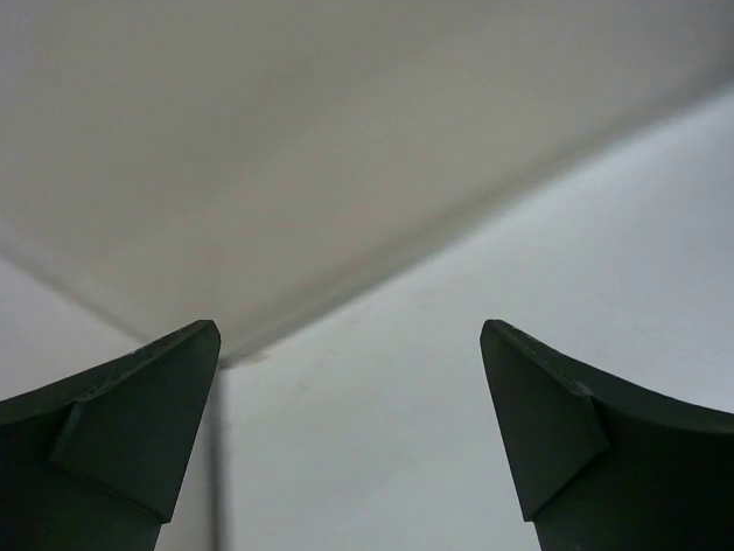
Pixel (201, 230) is at a depth of 0.507m.
From the lens, pixel (593, 398) is about 0.081m away.
Along the camera's viewing axis, pixel (312, 82) is 0.419m out.
The distance between the lens and pixel (495, 271) is 0.520m.
Pixel (354, 465) lies at roughly 0.462m from the camera.
Along the camera's viewing axis, pixel (586, 508) is 0.081m out.
As the crow flies, pixel (312, 82) to pixel (495, 271) is 0.281m.
